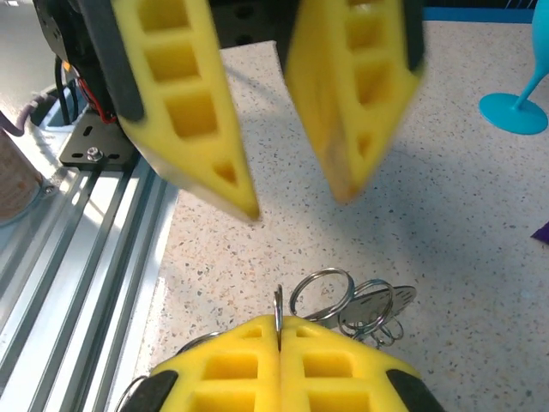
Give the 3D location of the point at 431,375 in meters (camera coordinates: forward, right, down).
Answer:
(0.218, 0.102, 0.109)

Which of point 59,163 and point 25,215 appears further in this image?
point 59,163

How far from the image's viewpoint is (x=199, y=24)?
74mm

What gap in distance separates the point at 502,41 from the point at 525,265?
1.288 feet

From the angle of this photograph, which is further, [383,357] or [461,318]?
[461,318]

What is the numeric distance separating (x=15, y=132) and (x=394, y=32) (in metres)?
0.29

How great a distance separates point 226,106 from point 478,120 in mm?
393

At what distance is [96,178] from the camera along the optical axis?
1.034 feet

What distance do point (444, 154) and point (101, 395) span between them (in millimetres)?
358

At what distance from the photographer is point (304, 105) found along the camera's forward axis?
112 millimetres

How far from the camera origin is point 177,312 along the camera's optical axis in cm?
23.9

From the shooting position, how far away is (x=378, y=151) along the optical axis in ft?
0.29

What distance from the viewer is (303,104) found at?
11.4 cm

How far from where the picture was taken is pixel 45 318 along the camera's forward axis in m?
0.23

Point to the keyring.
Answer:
[378,300]

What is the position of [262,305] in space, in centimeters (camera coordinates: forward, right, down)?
(24.4, -0.9, 6.9)

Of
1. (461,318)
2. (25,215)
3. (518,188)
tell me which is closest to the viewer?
(461,318)

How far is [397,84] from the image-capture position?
0.09 m
